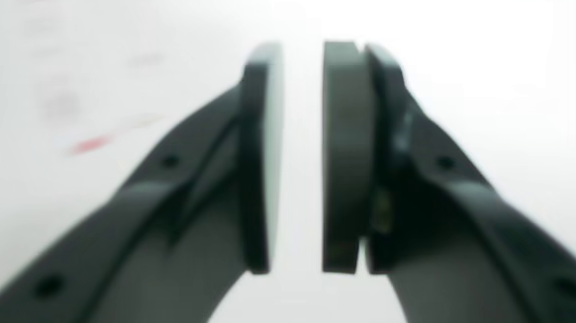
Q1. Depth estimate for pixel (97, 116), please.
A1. ~36.0 cm

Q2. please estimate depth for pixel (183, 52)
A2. ~33.1 cm

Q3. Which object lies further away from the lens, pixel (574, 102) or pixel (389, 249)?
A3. pixel (574, 102)

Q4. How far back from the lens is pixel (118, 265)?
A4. ~6.6 cm

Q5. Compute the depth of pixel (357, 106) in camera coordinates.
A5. ~9.3 cm

